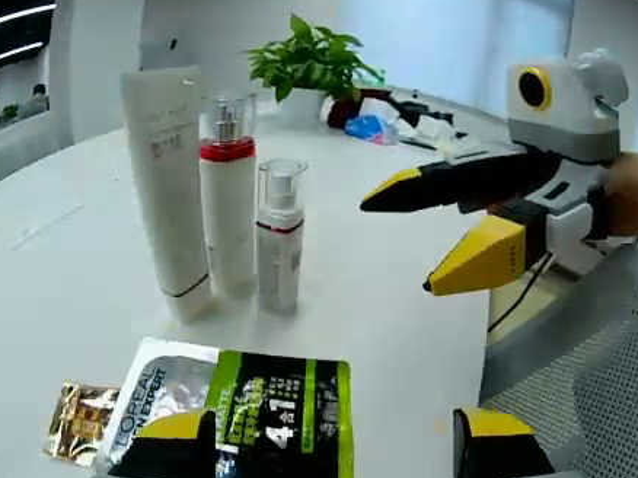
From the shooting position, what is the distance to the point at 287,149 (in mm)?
679

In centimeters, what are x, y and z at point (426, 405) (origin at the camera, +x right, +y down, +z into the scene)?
(7.6, 11.5, 18.5)

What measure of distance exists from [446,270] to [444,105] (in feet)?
7.128

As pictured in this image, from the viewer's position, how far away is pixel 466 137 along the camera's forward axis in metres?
1.314

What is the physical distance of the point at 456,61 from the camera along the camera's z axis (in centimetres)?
171.2

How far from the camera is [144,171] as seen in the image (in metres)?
0.154

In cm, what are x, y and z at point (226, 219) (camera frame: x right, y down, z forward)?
(-7.1, -1.6, 22.9)

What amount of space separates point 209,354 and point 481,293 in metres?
0.280

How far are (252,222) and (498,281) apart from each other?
0.193 meters

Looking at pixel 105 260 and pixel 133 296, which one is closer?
pixel 133 296

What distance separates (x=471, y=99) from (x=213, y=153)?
2.145 m

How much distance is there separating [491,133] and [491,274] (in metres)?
2.181

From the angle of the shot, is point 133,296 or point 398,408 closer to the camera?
point 398,408

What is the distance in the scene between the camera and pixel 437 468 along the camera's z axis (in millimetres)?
142

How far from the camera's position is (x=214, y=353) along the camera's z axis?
20.2cm

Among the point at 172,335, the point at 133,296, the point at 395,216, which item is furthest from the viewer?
the point at 395,216

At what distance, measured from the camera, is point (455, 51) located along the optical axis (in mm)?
1680

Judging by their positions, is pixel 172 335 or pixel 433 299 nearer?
pixel 172 335

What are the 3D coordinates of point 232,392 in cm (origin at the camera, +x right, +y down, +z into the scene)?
(-5.7, 9.7, 17.5)

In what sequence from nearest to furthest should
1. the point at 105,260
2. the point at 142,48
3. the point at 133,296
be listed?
the point at 133,296, the point at 105,260, the point at 142,48

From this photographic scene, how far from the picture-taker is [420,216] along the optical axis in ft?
1.475

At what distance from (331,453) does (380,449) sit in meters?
0.032

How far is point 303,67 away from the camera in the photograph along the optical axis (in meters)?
0.769
